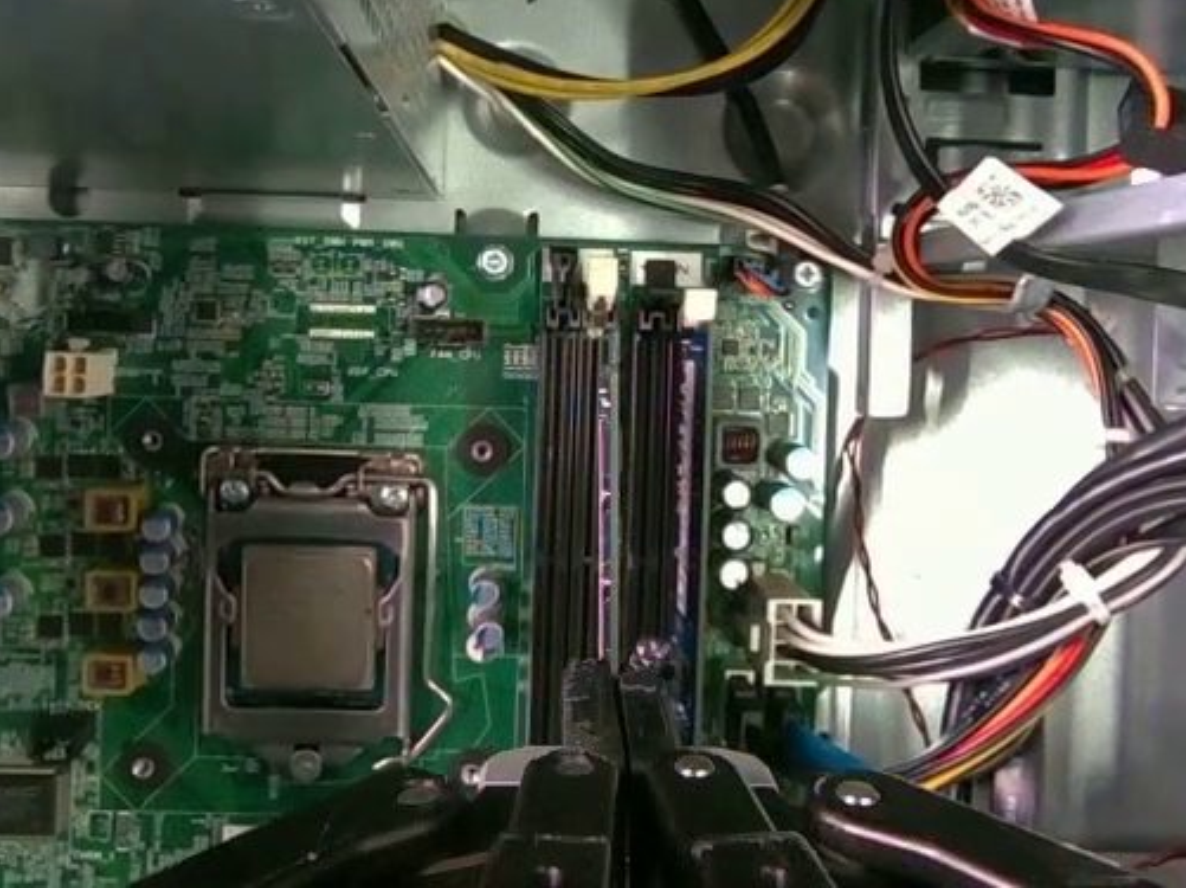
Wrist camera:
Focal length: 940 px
- Dragging both straight at the camera, does the power supply reach it before the square silver processor?
A. no
B. yes
- B
- Does a rightward nudge carry the square silver processor toward the centre or away from the centre of the image?
A. away from the centre
B. toward the centre
- B
- If depth keying removed only the more distant of the power supply and the square silver processor, would the square silver processor disappear from the picture?
A. yes
B. no
- A
- Laying a cloth over one half of the frame, right or left, which half leaves the square silver processor covered?
A. left
B. right
- A
